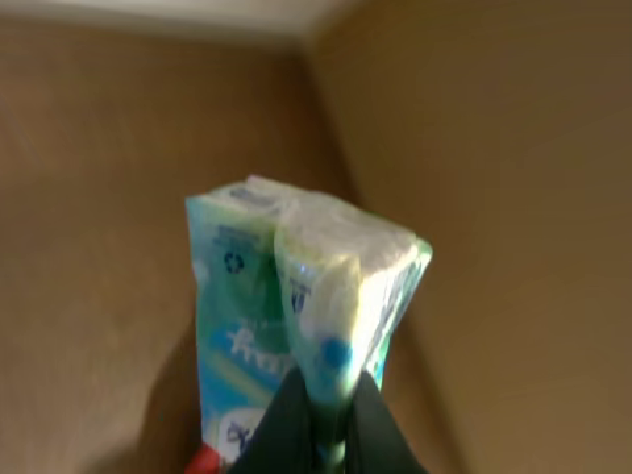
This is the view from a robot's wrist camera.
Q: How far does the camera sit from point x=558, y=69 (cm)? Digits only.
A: 44
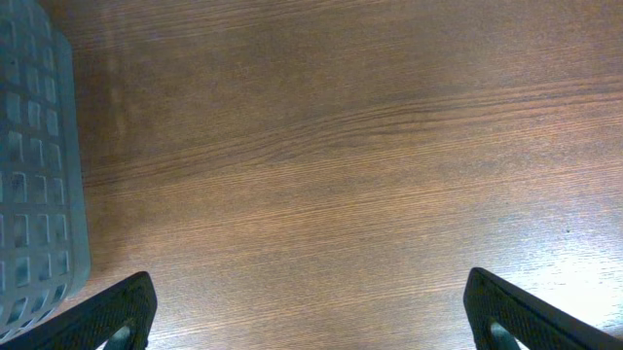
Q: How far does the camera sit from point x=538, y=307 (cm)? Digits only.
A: 7
